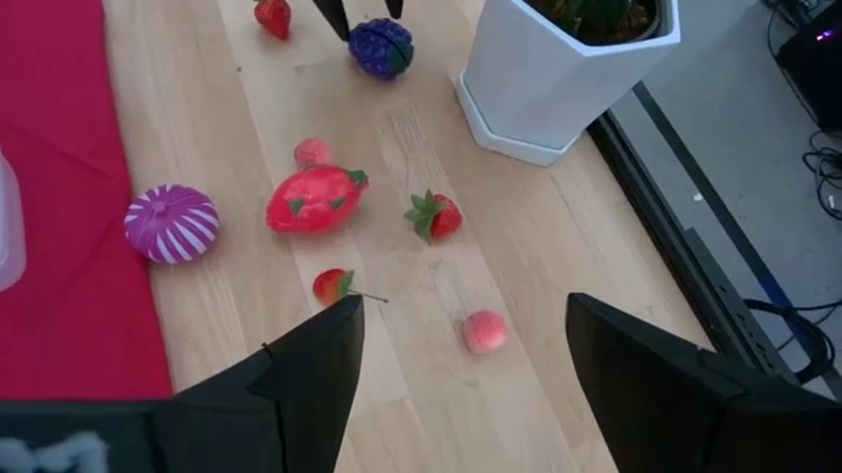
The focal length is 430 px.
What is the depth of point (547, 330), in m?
0.33
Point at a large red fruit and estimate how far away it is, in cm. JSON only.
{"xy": [313, 202], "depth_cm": 29.3}
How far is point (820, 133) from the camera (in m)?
1.79
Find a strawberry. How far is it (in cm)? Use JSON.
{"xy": [434, 214], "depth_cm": 32.4}
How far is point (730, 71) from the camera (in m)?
1.86
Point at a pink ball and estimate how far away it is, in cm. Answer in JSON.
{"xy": [487, 330], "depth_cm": 30.2}
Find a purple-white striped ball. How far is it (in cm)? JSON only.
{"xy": [171, 222], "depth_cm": 27.1}
